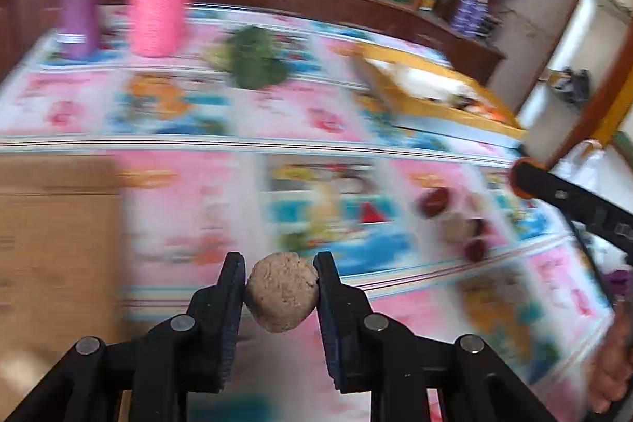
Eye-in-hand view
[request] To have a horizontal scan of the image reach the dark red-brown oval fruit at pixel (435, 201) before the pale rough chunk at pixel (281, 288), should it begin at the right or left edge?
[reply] Right
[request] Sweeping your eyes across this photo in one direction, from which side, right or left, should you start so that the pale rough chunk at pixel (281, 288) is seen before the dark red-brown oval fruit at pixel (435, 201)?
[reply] Left
